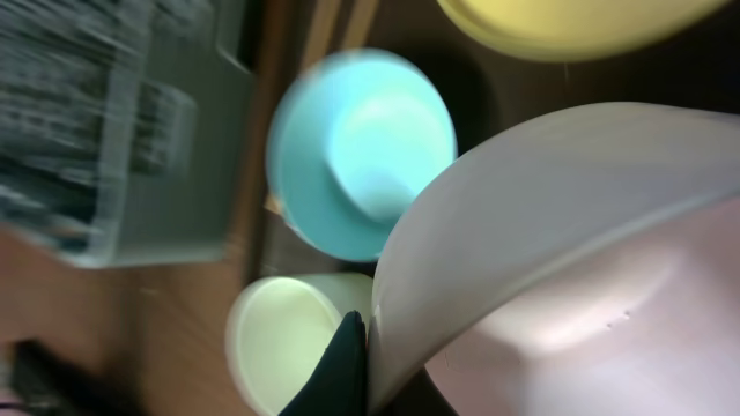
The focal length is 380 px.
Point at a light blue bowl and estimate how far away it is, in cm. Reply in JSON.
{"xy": [361, 146], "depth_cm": 26.5}
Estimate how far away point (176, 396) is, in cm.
35.7
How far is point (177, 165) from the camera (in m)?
0.274
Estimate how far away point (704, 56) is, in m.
0.184
